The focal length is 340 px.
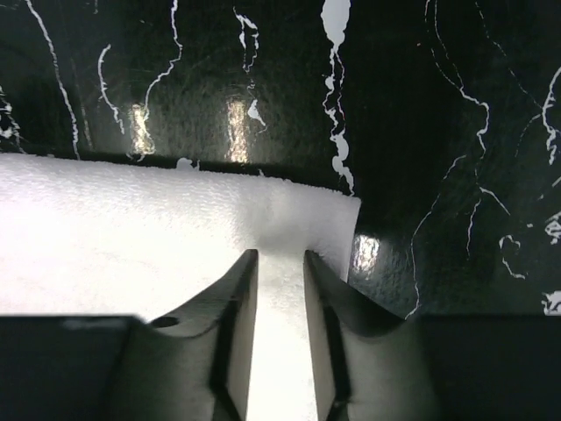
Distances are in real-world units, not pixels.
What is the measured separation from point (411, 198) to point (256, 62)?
8.9 centimetres

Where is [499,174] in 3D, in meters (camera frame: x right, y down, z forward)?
(0.087, -0.016, 0.138)

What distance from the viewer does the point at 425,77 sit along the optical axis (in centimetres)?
13.1

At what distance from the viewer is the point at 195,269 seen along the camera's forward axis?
178 millimetres

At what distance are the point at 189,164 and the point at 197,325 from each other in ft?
0.372

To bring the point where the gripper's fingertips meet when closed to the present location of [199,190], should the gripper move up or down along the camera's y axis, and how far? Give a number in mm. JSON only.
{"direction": "up", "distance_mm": 31}

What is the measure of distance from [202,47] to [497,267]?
16.2 cm

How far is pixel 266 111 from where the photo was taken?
15.1 centimetres

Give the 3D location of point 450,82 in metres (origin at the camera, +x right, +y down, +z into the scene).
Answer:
(0.063, -0.050, 0.130)

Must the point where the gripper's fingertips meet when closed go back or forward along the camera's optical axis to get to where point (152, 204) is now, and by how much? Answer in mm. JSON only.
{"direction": "forward", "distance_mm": 21}

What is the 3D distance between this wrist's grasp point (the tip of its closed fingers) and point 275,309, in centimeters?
4.1

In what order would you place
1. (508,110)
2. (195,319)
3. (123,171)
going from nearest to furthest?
1. (195,319)
2. (508,110)
3. (123,171)

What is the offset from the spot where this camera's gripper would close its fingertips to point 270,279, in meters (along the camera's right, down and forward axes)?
(-0.005, 0.013, 0.021)

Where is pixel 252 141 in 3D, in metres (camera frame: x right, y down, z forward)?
(-0.015, -0.033, 0.158)

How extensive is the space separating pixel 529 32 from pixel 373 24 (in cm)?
5.3

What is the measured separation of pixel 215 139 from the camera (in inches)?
6.38

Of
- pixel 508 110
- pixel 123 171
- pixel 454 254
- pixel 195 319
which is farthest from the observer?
pixel 123 171

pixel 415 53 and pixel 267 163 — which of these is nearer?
pixel 415 53

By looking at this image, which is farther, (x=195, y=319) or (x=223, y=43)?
(x=223, y=43)

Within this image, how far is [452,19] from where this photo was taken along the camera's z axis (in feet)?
0.400

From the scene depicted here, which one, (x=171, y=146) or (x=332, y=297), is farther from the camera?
(x=171, y=146)

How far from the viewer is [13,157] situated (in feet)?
0.628

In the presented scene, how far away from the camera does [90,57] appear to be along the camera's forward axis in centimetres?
16.1

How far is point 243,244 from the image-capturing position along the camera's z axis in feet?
0.546

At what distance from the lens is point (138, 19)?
5.86 inches

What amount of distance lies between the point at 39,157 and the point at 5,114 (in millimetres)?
28

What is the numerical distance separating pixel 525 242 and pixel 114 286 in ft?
0.682
